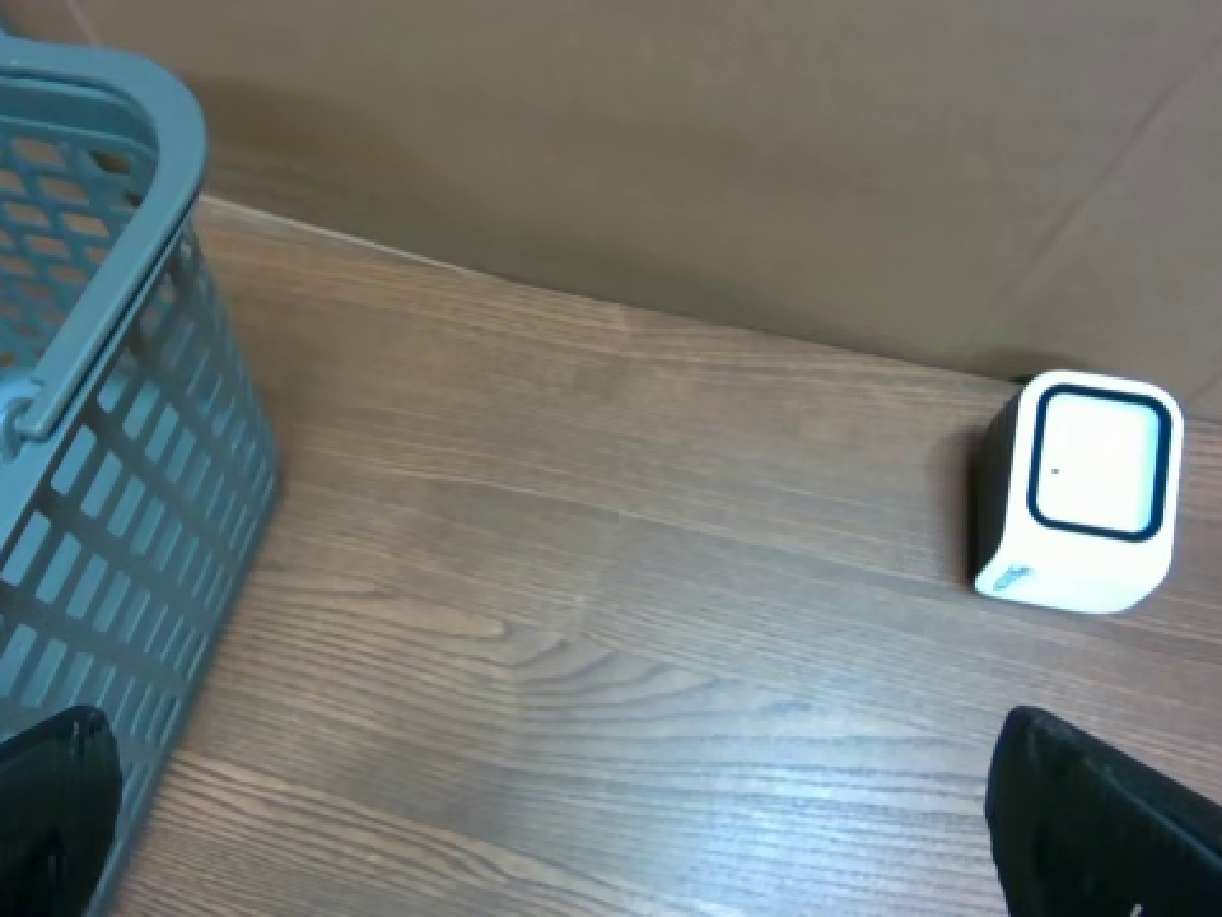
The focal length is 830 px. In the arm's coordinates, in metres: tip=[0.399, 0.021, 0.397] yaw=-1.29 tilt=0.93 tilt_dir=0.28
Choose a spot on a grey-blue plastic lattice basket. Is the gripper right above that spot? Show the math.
Grey-blue plastic lattice basket: at (3, 449)
Where the gripper would land: (541, 859)
Error right in the picture ≈ -0.181 m
Error up in the picture ≈ 0.116 m
Picture right, in the arm's axes = (cos(yaw), sin(yaw)) = (cos(-1.29), sin(-1.29)) = (0.277, -0.961)
Picture up, in the arm's axes = (-sin(yaw), cos(yaw)) = (0.961, 0.277)
Move = error right × picture right + error up × picture up = -0.181 × (0.277, -0.961) + 0.116 × (0.961, 0.277) = (0.061, 0.206) m
Target = tip + move = (0.399, 0.021) + (0.061, 0.206) = (0.460, 0.227) m
Length of the move = √(0.061² + 0.206²) = 0.215 m
Lined up (within 0.02 m)? 0.215 ≥ 0.02, so no
